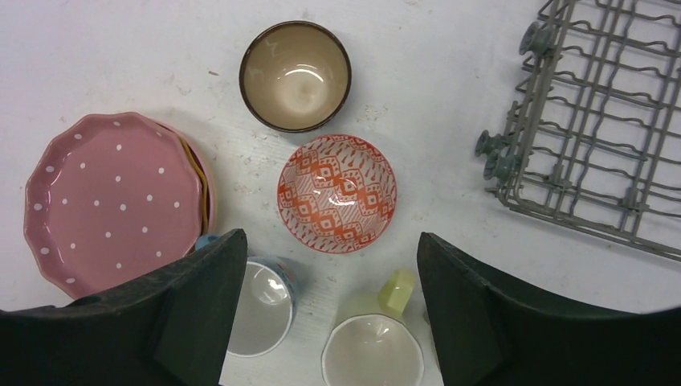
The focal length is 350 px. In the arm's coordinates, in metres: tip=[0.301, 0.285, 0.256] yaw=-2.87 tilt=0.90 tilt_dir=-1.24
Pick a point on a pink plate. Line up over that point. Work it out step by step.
Pink plate: pixel (112, 220)
Where the gripper would land: (348, 215)
Gap right in the picture: about -0.246 m
Gap up in the picture: about -0.006 m
Picture right, in the arm's axes = (cos(yaw), sin(yaw)) = (cos(-2.87), sin(-2.87)) = (-0.963, -0.268)
Picture up, in the arm's axes = (-sin(yaw), cos(yaw)) = (0.268, -0.963)
Move = gap right * picture right + gap up * picture up = -0.246 * (-0.963, -0.268) + (-0.006) * (0.268, -0.963) = (0.235, 0.072) m
Goal = tip + move = (0.301, 0.285) + (0.235, 0.072) = (0.536, 0.357) m
Distance to move = sqrt(0.235^2 + 0.072^2) = 0.246 m
Lined up before the move (within 0.02 m)? 0.246 >= 0.02, so no
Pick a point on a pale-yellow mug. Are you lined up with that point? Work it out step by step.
Pale-yellow mug: pixel (372, 355)
Where the gripper would land: (348, 215)
Gap right in the picture: about 0.025 m
Gap up in the picture: about -0.124 m
Picture right, in the arm's axes = (cos(yaw), sin(yaw)) = (cos(-2.87), sin(-2.87)) = (-0.963, -0.268)
Picture up, in the arm's axes = (-sin(yaw), cos(yaw)) = (0.268, -0.963)
Move = gap right * picture right + gap up * picture up = 0.025 * (-0.963, -0.268) + (-0.124) * (0.268, -0.963) = (-0.057, 0.113) m
Goal = tip + move = (0.301, 0.285) + (-0.057, 0.113) = (0.244, 0.398) m
Distance to move = sqrt((-0.057)^2 + 0.113^2) = 0.127 m
Lined up (within 0.02 m)? 0.127 >= 0.02, so no
